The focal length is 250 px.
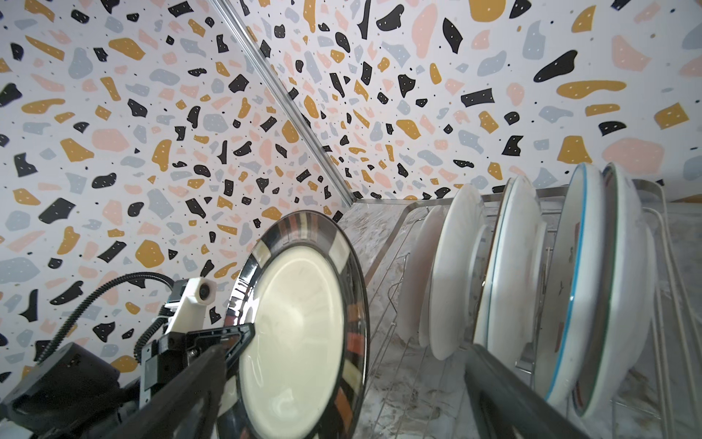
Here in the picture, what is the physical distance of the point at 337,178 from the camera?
0.89 metres

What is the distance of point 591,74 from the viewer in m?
0.32

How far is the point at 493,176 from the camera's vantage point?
0.51 metres

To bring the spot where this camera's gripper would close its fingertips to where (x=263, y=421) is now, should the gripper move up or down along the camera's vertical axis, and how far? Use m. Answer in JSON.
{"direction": "down", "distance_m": 0.124}

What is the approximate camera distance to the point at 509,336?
20.5 centimetres

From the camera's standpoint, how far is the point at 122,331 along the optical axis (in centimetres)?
59.6

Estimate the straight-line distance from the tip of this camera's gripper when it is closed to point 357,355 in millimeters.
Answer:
74

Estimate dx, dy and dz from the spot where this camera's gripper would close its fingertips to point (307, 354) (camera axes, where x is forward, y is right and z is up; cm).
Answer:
(12.4, -3.3, -6.3)

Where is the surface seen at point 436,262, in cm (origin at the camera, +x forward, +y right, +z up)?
(22.9, 8.5, -3.9)

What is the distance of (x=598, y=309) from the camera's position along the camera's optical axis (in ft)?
0.49

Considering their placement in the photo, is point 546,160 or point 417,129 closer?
point 546,160

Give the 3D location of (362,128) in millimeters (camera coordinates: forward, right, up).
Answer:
(663, 45, 226)

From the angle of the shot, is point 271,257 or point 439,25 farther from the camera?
point 439,25

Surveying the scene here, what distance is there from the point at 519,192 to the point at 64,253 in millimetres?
840

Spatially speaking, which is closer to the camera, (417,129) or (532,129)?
(532,129)

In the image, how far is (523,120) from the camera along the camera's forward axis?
1.341 feet

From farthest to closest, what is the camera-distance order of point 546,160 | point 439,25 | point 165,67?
point 165,67, point 546,160, point 439,25

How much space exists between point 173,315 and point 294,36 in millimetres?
612

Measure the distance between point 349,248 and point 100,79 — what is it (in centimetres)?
74.5

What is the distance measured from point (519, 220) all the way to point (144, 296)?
79.4 centimetres

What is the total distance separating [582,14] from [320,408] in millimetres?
484

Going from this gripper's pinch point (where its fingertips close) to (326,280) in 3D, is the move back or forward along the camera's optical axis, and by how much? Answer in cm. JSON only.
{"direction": "forward", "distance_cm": 12.6}

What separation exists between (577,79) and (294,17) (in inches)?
21.81

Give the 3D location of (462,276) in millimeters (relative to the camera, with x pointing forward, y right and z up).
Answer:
(244, 116, -54)

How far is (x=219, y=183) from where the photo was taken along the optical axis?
0.71 m

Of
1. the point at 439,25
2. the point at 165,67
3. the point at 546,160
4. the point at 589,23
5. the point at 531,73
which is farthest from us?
the point at 165,67

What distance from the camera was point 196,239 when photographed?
679mm
